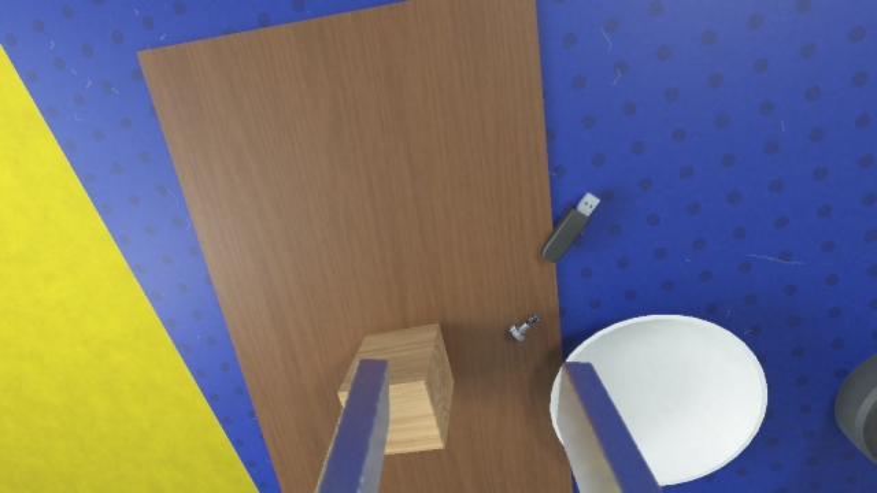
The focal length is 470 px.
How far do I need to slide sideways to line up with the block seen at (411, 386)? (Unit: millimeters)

28 mm to the left

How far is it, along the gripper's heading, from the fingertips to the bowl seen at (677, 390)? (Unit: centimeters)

15.6 cm

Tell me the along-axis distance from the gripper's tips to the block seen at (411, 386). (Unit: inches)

4.2 in

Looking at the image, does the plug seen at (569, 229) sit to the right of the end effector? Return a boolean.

true

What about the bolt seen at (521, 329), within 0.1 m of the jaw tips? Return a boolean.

false

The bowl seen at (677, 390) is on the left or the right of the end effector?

right

